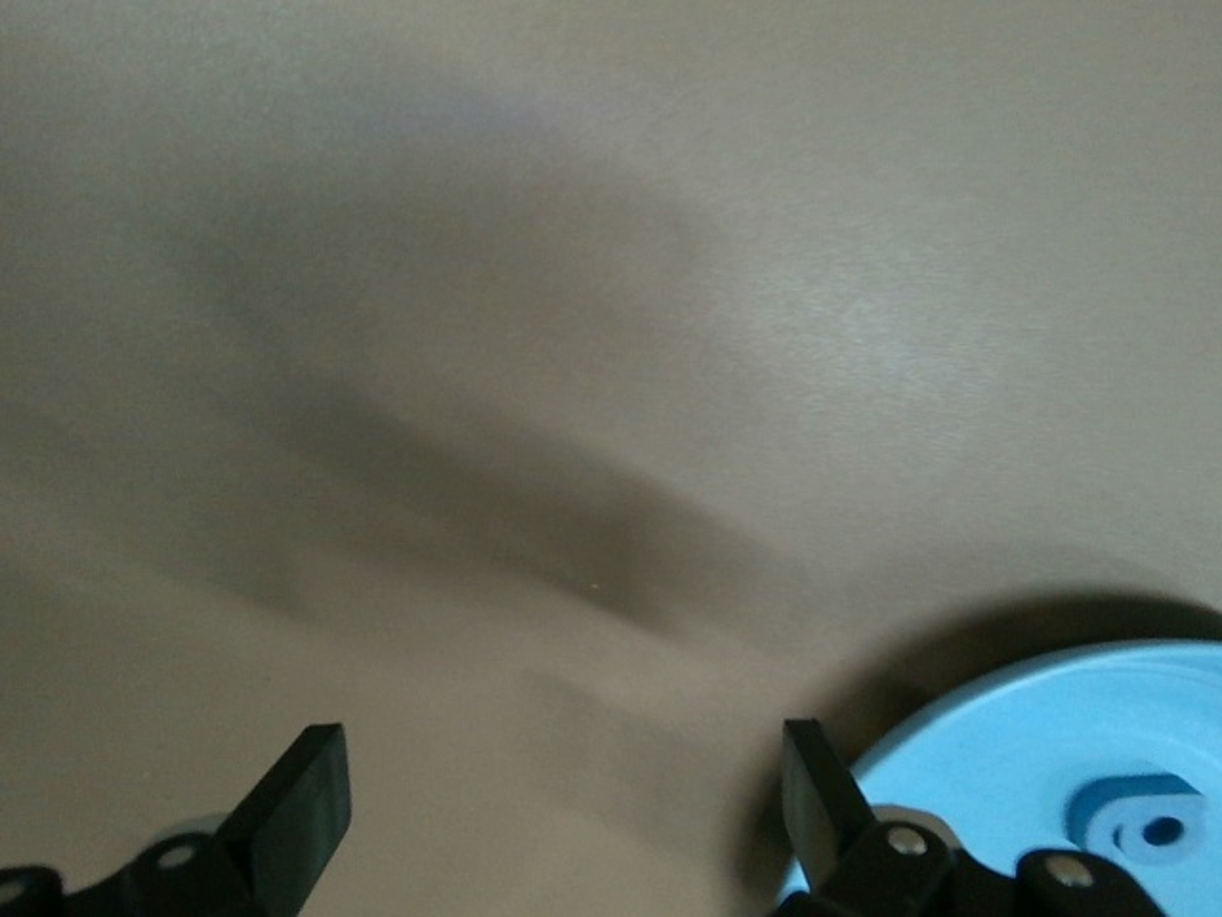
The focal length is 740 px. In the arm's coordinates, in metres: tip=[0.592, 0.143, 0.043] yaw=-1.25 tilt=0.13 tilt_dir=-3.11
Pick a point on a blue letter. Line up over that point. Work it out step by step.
Blue letter: pixel (1148, 828)
Spot straight below the gripper: (581, 634)
Error right in the image ~ 0.164 m
Error up in the image ~ -0.060 m
Image right, in the arm's axes = (cos(yaw), sin(yaw)) = (cos(-1.25), sin(-1.25)) = (0.315, -0.949)
Image up, in the arm's axes = (-sin(yaw), cos(yaw)) = (0.949, 0.315)
Move = error right * image right + error up * image up = 0.164 * (0.315, -0.949) + (-0.060) * (0.949, 0.315) = (-0.005, -0.175) m
Goal = tip + move = (0.592, 0.143) + (-0.005, -0.175) = (0.587, -0.032) m
Length of the move = sqrt((-0.005)**2 + (-0.175)**2) = 0.175 m
Already lined up (within 0.02 m)? 0.175 >= 0.02, so no
